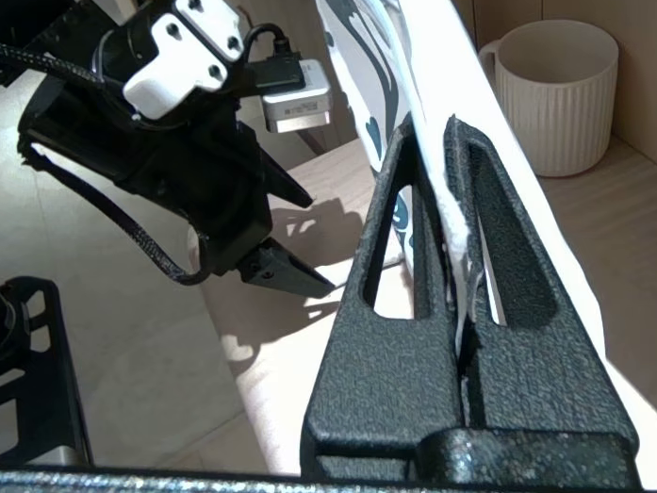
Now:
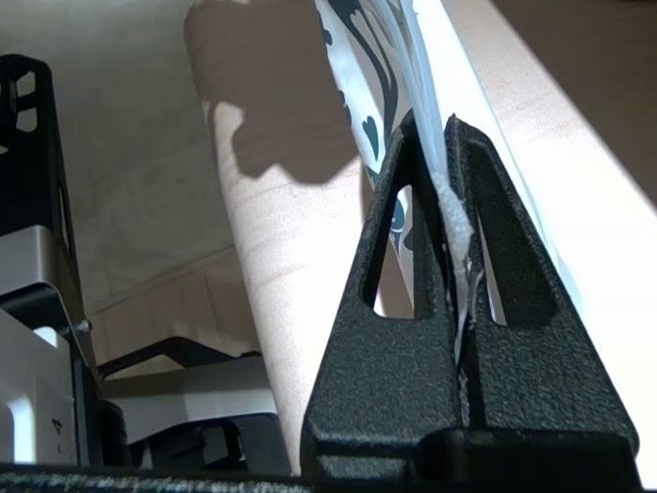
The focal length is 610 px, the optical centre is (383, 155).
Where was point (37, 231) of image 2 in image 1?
[61, 451]
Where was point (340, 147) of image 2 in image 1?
hidden
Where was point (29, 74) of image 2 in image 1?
[38, 294]
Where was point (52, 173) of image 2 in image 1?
[69, 390]
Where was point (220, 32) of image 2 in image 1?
hidden
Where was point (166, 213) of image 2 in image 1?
[155, 397]
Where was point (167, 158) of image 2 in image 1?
[152, 340]
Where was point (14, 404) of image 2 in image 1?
out of view
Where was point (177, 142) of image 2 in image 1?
[161, 322]
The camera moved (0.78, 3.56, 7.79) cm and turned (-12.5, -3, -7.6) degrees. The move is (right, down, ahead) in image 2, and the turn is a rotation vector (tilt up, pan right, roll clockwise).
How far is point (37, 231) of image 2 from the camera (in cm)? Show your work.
Match in image 1: (61, 451)
Lens distortion: small
Corrected for the turn = (61, 451) rotated by (12.5, 3, 7.6) degrees = (96, 258)
Parallax in x = 96 - 37 = 59 px
Pixels from centre = 96 - 383 = -287 px
Depth = (focal length · move right - pixels from centre · move ahead) / parallax = (610 · 0.78 - (-287) · 7.79) / 59 = (475.8 - (-2235.73)) / 59 = 2711.53 / 59 = 46.0 cm
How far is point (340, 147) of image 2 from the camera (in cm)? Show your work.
Match in image 1: hidden, so can't triangulate
Depth ≈ 35.5 cm
